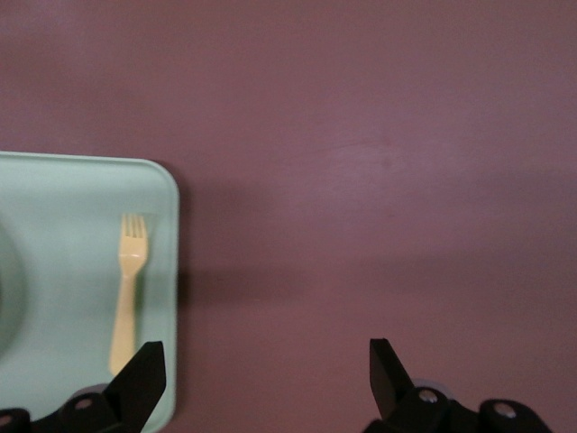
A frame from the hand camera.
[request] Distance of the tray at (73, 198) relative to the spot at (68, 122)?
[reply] 2.7in
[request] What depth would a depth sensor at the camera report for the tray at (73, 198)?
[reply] 12.3in
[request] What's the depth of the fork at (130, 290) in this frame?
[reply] 12.7in
